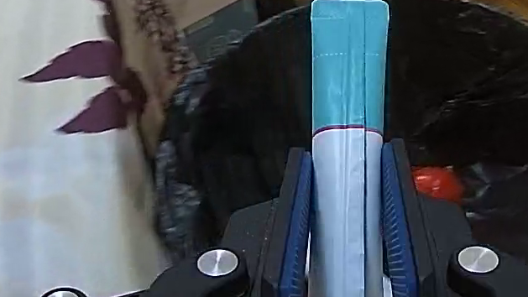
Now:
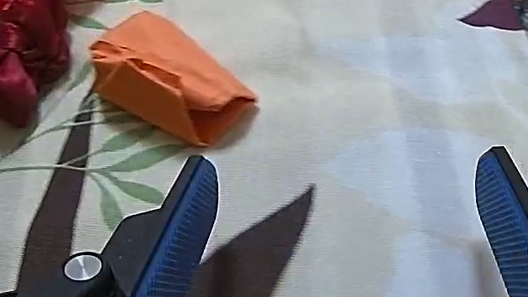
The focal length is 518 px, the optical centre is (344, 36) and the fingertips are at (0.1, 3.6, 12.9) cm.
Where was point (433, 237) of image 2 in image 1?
out of view
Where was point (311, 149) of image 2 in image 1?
out of view
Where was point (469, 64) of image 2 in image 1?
[56, 165]
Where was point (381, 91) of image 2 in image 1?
out of view
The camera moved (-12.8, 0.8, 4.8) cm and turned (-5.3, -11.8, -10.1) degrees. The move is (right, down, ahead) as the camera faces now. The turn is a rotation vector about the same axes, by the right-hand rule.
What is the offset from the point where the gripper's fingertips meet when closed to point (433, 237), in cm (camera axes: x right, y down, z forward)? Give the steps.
Match in image 1: out of view, so can't triangulate
Estimated depth ≈ 12.8 cm
Right of the camera ≈ 2.3 cm
Down from the camera ≈ 5.3 cm
Offset = (right, down, depth) - fingertips = (2.3, 5.3, 12.8) - (0.1, 3.6, 12.9) = (2.2, 1.7, -0.1) cm
Would the fingertips close on that exact spot? maybe
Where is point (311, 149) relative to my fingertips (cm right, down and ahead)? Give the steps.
Match in image 1: out of view, so can't triangulate
Estimated depth ≈ 14.6 cm
Right of the camera = (x - centre x) · depth / focal length = (311 - 344) · 14.6 / 518 = -0.9 cm
Down from the camera = (y - centre y) · depth / focal length = (149 - 36) · 14.6 / 518 = 3.2 cm
Offset = (right, down, depth) - fingertips = (-0.9, 3.2, 14.6) - (0.1, 3.6, 12.9) = (-1.0, -0.4, 1.7) cm
Would the fingertips close on that exact spot? no
